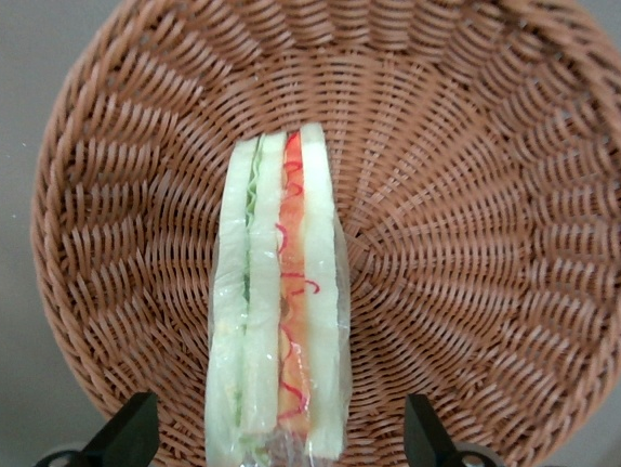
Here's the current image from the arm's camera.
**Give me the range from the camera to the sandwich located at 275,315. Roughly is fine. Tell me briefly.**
About 6 inches.

